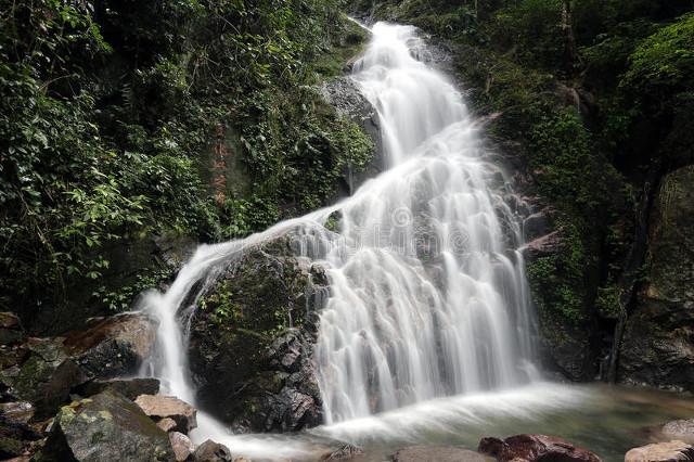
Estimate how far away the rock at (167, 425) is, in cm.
474.2
